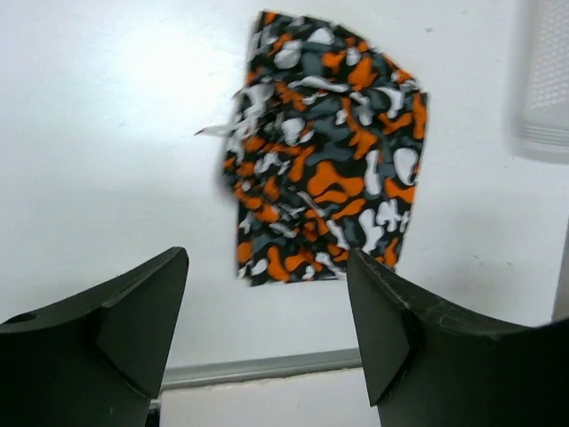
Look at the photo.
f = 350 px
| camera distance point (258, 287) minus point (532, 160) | -14.0 cm |
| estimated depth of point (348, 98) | 42.3 cm |
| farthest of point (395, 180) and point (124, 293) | Point (395, 180) |
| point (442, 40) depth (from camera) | 50.4 cm |
